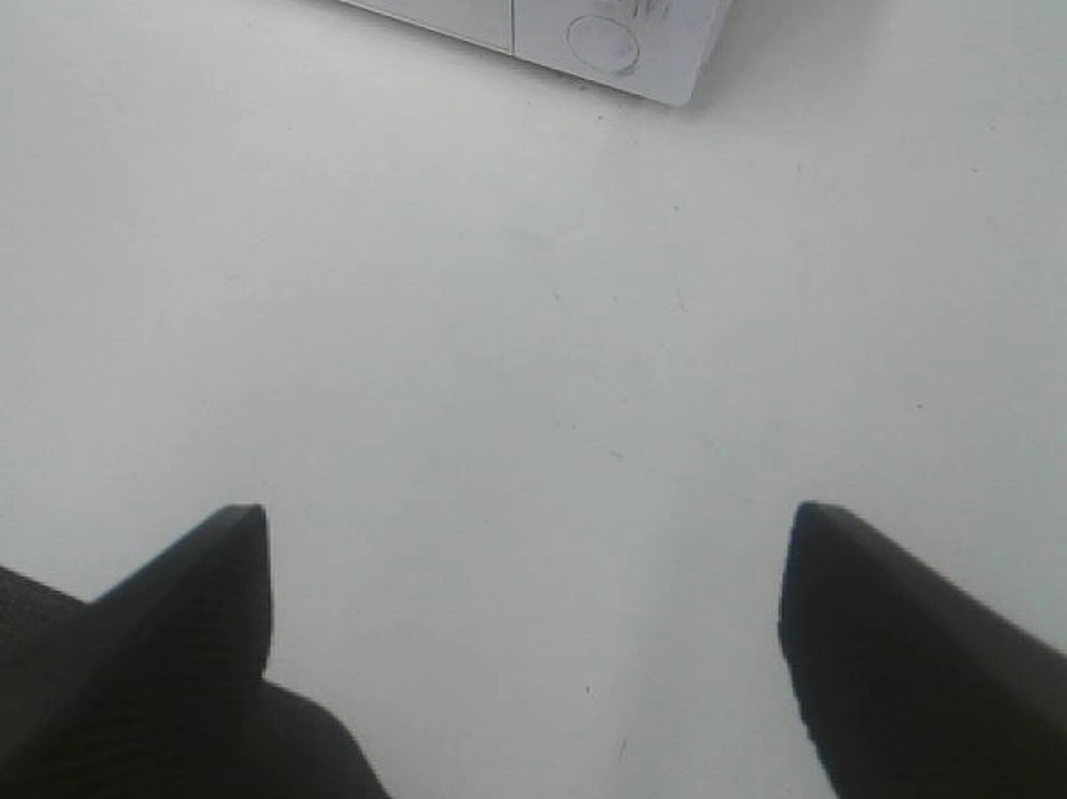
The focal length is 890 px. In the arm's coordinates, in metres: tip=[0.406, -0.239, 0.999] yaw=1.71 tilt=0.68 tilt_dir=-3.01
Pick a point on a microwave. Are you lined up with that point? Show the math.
Microwave: pixel (627, 16)
Going straight down, the gripper lands at: (509, 608)
Gap right in the picture ~ 0.051 m
Gap up in the picture ~ 0.256 m
Picture right, in the arm's axes = (cos(yaw), sin(yaw)) = (cos(1.71), sin(1.71)) = (-0.139, 0.990)
Picture up, in the arm's axes = (-sin(yaw), cos(yaw)) = (-0.990, -0.139)
Move = gap right * picture right + gap up * picture up = 0.051 * (-0.139, 0.990) + 0.256 * (-0.990, -0.139) = (-0.261, 0.015) m
Goal = tip + move = (0.406, -0.239) + (-0.261, 0.015) = (0.145, -0.224) m
Distance to move = sqrt((-0.261)**2 + 0.015**2) = 0.261 m
Lined up (within 0.02 m)? 0.261 >= 0.02, so no
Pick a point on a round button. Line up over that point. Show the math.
Round button: pixel (604, 43)
Going straight down, the gripper lands at: (509, 608)
Gap right in the picture ~ 0.043 m
Gap up in the picture ~ 0.258 m
Picture right, in the arm's axes = (cos(yaw), sin(yaw)) = (cos(1.71), sin(1.71)) = (-0.139, 0.990)
Picture up, in the arm's axes = (-sin(yaw), cos(yaw)) = (-0.990, -0.139)
Move = gap right * picture right + gap up * picture up = 0.043 * (-0.139, 0.990) + 0.258 * (-0.990, -0.139) = (-0.261, 0.007) m
Goal = tip + move = (0.406, -0.239) + (-0.261, 0.007) = (0.145, -0.232) m
Distance to move = sqrt((-0.261)**2 + 0.007**2) = 0.261 m
Lined up to begin with (within 0.02 m)? 0.261 >= 0.02, so no
